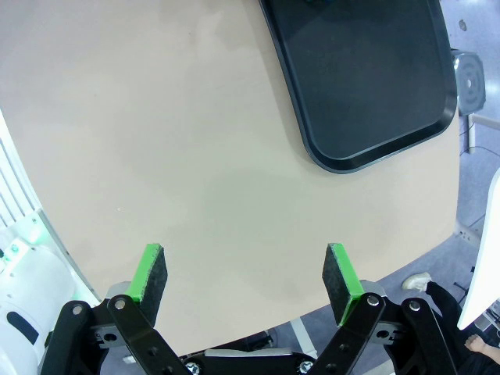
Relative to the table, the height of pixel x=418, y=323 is 10.0 inches.
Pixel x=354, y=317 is 9.6 inches above the table.
